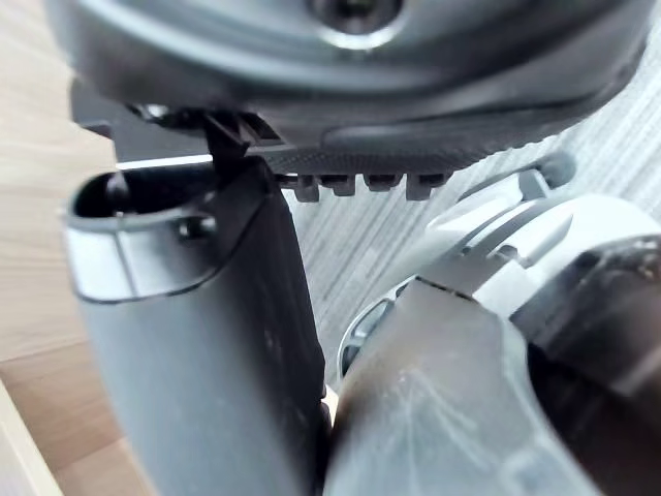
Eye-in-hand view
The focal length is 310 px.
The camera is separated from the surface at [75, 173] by 38.9 centimeters.
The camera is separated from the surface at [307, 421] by 6.3 centimeters.
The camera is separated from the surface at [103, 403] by 47.9 centimeters.
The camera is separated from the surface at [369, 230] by 68.4 centimeters.
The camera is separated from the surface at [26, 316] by 41.9 centimeters.
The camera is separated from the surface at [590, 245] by 8.1 centimeters.
